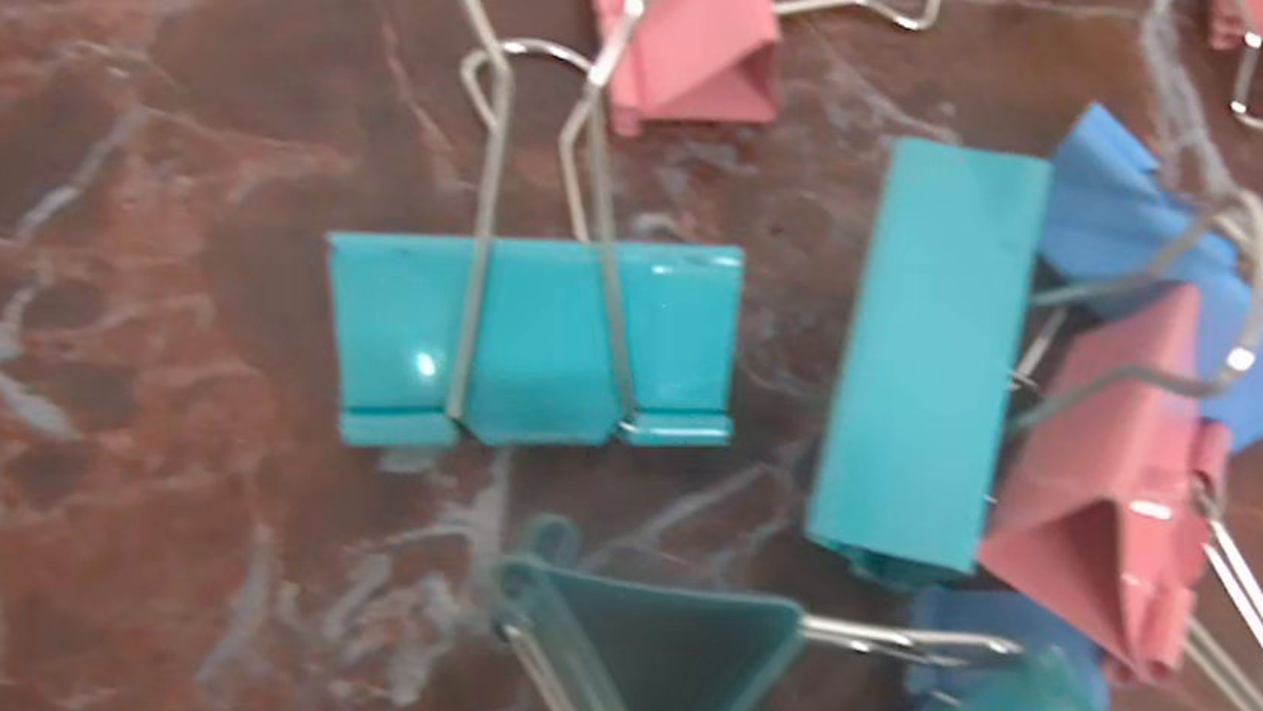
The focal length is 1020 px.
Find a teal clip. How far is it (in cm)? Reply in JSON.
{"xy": [946, 276], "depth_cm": 12.7}
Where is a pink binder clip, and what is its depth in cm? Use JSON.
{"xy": [1109, 504], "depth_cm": 12.2}
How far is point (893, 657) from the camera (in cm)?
14.5
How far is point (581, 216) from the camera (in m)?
0.148
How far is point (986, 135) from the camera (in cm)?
16.7
